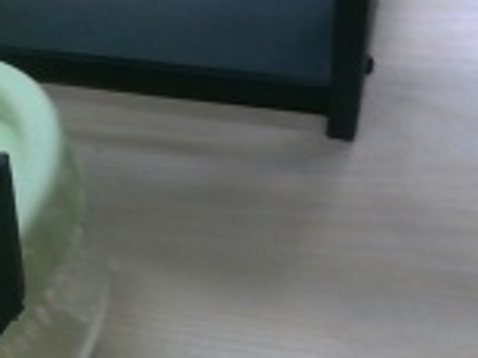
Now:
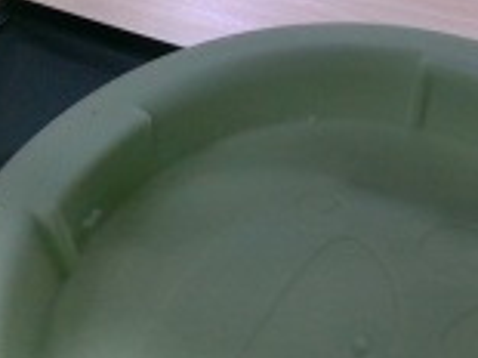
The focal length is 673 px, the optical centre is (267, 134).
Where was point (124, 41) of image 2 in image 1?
out of view
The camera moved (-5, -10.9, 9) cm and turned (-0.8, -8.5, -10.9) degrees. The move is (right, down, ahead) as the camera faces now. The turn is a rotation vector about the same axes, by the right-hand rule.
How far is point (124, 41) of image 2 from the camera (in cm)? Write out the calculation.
Match in image 1: out of view, so can't triangulate
Estimated depth ≈ 25.2 cm
